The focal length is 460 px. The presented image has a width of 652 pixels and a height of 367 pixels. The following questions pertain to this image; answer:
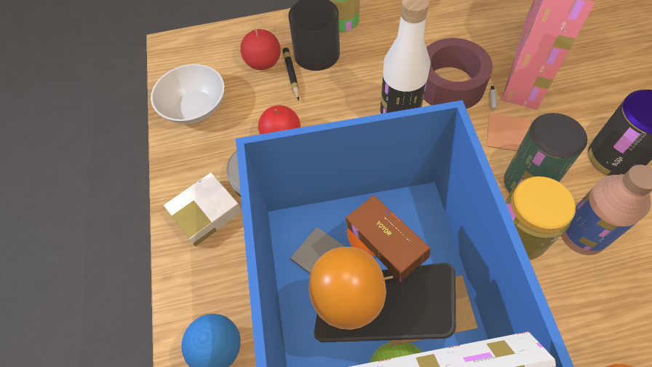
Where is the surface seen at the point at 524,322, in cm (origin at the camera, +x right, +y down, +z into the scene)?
(19.0, 13.3, 44.3)

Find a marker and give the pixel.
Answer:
(291, 72)

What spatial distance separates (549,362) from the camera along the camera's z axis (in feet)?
1.136

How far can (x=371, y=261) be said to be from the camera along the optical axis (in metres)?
0.462

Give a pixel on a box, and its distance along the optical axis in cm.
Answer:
(388, 237), 49.7 cm

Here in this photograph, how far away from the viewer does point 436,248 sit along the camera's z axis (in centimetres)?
61.6

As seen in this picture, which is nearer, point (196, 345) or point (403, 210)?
point (196, 345)

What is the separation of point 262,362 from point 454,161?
0.325 meters

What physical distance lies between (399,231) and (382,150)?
0.388 feet

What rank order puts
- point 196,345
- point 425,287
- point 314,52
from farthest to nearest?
point 314,52 → point 196,345 → point 425,287

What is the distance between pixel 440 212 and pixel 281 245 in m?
0.223

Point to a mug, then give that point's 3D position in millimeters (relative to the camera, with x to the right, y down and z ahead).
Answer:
(318, 42), at (-12, -224, 736)

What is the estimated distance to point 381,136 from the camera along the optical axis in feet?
1.790

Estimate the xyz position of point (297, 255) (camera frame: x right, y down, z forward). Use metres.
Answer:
(-0.038, 0.096, 0.615)

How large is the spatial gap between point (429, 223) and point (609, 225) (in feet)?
0.689

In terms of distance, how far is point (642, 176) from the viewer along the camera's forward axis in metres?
0.490

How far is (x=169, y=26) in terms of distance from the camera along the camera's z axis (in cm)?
182.3

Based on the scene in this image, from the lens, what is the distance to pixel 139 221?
139.6cm

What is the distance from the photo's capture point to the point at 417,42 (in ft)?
1.825

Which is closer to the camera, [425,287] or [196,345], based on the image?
[425,287]
